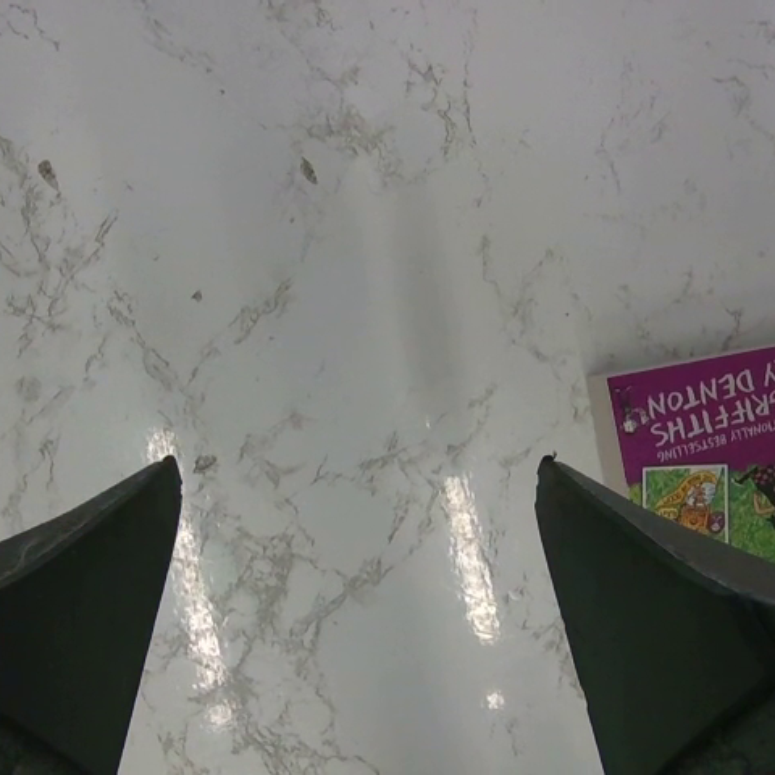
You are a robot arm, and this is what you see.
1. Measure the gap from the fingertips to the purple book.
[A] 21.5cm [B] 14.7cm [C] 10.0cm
[A] 21.5cm
